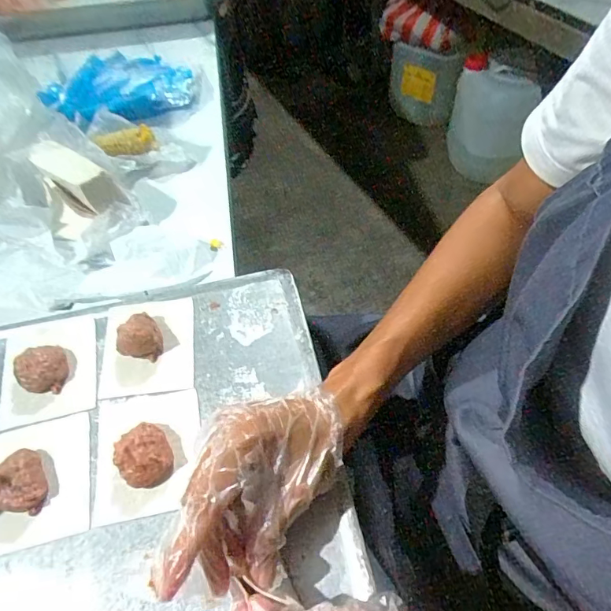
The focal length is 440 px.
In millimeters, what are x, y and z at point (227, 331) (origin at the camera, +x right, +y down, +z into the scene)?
(-65, 22, 370)

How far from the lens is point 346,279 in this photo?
1.313 m

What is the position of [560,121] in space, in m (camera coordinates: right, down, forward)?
(0.142, -0.102, 0.247)

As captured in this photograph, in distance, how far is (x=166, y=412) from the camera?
1.091ft

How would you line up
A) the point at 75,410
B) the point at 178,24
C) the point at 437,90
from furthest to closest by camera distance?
the point at 437,90
the point at 178,24
the point at 75,410

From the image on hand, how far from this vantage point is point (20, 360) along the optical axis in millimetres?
338

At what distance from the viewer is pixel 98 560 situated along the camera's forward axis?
27.7 cm

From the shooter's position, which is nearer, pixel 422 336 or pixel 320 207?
pixel 422 336

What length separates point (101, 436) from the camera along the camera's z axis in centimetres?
32.5

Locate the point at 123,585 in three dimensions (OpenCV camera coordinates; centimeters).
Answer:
(-11.1, 17.1, 27.0)

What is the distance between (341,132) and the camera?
178.0cm

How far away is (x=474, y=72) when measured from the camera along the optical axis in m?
1.383

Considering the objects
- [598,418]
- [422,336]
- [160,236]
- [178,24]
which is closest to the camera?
[598,418]

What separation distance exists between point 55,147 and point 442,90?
1541mm

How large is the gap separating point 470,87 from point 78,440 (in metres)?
1.472

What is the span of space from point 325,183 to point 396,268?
0.388m

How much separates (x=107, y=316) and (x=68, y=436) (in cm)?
10.5

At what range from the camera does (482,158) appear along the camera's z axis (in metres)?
1.443

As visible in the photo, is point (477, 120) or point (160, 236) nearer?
point (160, 236)

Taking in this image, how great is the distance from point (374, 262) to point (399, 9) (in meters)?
0.831

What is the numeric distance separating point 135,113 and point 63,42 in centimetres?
33.8

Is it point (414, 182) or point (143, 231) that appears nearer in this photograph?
point (143, 231)

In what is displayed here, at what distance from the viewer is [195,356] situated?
1.175ft
